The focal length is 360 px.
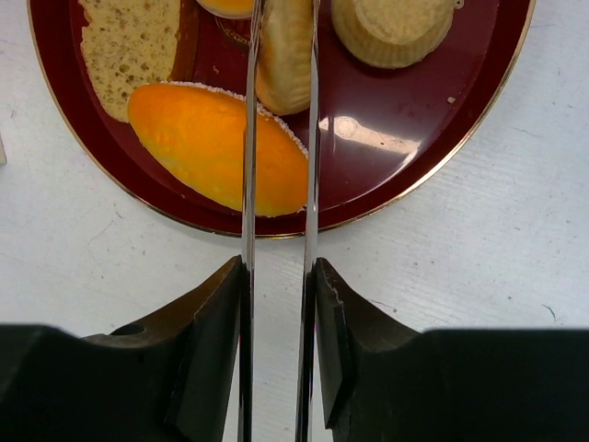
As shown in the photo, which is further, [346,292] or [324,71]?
[324,71]

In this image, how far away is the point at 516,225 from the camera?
0.23 meters

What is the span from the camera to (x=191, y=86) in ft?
0.65

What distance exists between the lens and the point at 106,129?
253mm

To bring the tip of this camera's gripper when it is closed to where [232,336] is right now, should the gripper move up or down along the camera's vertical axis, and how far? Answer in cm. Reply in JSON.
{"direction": "down", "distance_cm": 2.0}

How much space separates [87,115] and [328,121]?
16.5 cm

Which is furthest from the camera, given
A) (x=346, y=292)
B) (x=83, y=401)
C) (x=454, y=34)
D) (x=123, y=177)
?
(x=123, y=177)

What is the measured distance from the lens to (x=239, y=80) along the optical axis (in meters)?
0.24

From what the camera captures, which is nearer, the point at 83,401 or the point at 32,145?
the point at 83,401

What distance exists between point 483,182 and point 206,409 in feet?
0.69

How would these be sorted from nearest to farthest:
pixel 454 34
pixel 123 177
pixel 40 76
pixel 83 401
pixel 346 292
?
pixel 83 401
pixel 346 292
pixel 454 34
pixel 123 177
pixel 40 76

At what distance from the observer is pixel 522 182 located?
22.2 centimetres

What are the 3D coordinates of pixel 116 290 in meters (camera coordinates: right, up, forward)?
(-0.137, -0.049, 0.275)

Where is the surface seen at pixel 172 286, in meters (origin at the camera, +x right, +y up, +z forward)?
(-0.091, -0.045, 0.268)

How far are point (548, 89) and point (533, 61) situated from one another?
0.02 m

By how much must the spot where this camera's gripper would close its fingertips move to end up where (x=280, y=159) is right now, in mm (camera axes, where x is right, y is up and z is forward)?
(-1, 51, 39)

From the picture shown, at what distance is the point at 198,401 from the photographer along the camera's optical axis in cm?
8.0

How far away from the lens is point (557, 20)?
0.21 meters

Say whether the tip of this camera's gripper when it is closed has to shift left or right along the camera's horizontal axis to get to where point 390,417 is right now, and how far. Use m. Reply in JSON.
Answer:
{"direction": "right", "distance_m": 0.019}

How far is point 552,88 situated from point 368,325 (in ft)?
0.71

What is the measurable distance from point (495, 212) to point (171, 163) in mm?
200

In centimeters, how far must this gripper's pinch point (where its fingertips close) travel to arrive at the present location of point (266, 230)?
7.9

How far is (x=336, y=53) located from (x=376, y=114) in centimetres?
4.6

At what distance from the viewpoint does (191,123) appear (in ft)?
0.62

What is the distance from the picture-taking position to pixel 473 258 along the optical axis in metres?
0.23

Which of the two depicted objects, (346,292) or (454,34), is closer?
(346,292)

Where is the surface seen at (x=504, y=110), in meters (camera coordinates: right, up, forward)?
(0.128, 0.071, 0.218)
